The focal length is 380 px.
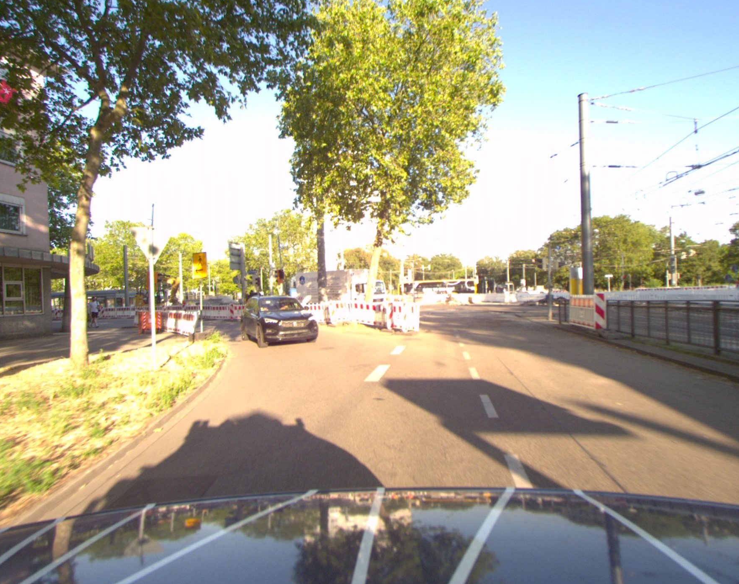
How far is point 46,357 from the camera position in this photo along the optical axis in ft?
38.1

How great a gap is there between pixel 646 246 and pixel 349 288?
2772 inches

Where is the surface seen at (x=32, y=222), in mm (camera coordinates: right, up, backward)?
(-14129, 2917, -16677)

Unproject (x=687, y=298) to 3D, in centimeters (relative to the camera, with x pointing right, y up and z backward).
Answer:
(2377, -54, -2770)

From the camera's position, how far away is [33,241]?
16.7 meters

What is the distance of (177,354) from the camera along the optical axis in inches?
430

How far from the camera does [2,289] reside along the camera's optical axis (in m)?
15.5

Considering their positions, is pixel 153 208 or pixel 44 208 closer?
pixel 44 208

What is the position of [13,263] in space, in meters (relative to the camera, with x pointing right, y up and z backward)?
(-13.15, 1.04, -14.69)

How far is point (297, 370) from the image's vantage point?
28.3 ft

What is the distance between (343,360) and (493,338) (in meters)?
5.34

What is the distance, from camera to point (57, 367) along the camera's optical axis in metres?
9.25

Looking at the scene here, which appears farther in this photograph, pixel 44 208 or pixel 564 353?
pixel 44 208

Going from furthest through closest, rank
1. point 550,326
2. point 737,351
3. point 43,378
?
point 550,326 > point 43,378 > point 737,351

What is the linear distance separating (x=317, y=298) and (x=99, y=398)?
24556mm

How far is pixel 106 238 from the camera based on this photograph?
8081 centimetres

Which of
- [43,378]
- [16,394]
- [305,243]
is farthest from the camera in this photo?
[305,243]

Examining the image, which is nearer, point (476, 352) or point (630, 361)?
point (630, 361)

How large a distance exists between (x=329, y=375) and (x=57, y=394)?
14.4 feet

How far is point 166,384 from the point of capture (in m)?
7.24

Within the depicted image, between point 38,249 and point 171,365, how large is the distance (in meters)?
13.3

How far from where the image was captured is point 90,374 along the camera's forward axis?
24.8 ft

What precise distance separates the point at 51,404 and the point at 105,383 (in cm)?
117
